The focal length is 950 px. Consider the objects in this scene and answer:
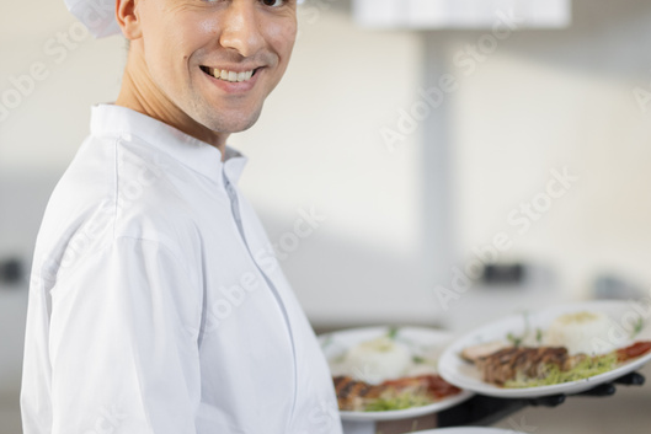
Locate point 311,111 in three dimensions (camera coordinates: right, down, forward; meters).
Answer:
(-0.03, -0.27, 2.48)

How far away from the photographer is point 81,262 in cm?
77

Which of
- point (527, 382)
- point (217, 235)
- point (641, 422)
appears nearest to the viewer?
point (217, 235)

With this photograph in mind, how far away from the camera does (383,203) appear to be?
2.49 m

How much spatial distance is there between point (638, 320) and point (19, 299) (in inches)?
72.8

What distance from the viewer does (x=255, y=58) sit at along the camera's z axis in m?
0.85

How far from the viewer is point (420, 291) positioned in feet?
8.21

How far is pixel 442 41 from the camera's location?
2455mm

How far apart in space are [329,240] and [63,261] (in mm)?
1734

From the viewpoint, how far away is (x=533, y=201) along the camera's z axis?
2.44 metres

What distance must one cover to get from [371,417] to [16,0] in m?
1.83

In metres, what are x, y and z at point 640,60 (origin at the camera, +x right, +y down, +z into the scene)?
(0.80, -0.39, 2.39)

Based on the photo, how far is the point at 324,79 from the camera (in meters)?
2.47

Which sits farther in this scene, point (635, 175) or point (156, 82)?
point (635, 175)

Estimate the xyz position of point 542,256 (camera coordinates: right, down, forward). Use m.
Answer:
(0.57, 0.10, 2.45)

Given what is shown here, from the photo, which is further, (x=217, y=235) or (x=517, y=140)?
(x=517, y=140)

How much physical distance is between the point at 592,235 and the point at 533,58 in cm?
48

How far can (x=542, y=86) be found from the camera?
243 cm

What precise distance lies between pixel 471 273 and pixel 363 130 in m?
0.47

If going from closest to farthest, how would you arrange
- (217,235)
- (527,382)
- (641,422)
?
1. (217,235)
2. (527,382)
3. (641,422)

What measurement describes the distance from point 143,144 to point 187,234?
4.6 inches

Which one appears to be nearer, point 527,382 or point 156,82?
point 156,82

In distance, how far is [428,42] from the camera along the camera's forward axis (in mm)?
2460
